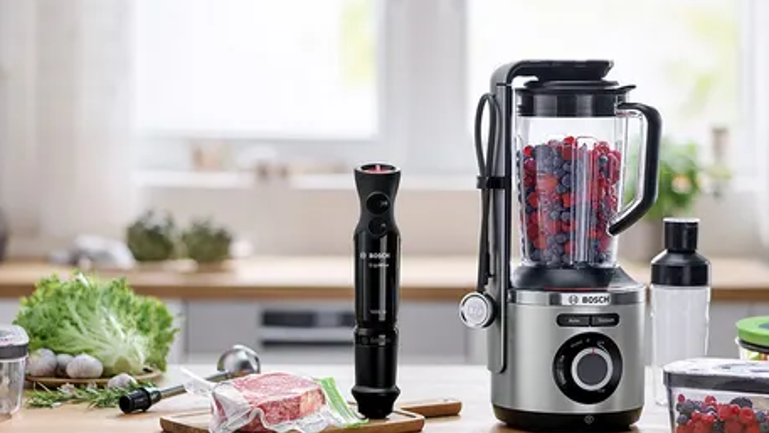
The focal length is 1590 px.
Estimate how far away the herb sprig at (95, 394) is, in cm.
223.0
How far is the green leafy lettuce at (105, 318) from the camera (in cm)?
235.2
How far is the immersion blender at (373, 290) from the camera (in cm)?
204.7
